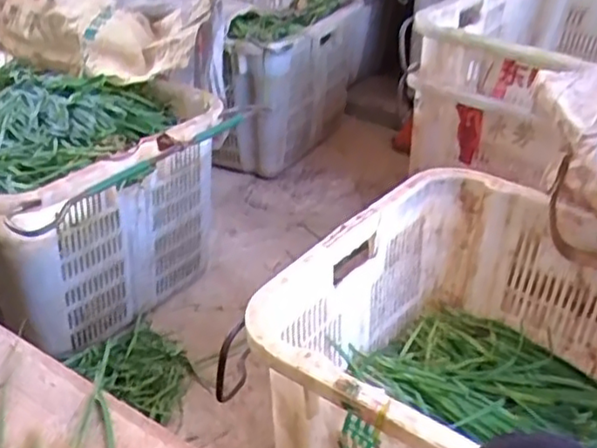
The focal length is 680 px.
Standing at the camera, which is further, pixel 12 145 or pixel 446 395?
pixel 12 145

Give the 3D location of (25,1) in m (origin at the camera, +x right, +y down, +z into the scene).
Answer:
(-0.562, -0.459, 1.372)

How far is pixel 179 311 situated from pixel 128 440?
719mm

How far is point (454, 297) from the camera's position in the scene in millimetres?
1026

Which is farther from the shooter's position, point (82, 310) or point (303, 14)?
point (303, 14)

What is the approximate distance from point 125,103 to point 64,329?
1.338 ft

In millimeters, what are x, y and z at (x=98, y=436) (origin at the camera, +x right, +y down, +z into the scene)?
(-155, 165, 517)

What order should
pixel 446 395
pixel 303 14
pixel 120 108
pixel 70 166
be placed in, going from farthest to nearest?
pixel 303 14, pixel 120 108, pixel 70 166, pixel 446 395

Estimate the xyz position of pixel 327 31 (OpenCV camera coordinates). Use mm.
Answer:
(61, -416, 1492)

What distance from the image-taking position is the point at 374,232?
0.871 m

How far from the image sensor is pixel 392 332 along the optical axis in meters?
1.019

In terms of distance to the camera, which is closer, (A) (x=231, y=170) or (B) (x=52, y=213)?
(B) (x=52, y=213)

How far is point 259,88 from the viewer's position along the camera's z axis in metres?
1.479

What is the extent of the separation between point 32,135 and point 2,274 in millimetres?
254

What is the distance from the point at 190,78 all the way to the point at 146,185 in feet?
1.535

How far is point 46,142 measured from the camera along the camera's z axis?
3.514 feet

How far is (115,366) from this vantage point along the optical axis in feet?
3.442

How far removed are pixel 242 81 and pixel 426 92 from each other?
15.86 inches

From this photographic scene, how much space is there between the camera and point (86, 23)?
1.289 m

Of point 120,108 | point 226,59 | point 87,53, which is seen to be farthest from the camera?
point 226,59

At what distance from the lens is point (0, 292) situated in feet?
3.282

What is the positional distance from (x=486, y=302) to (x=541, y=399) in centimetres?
16.7

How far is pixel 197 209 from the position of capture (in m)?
1.217
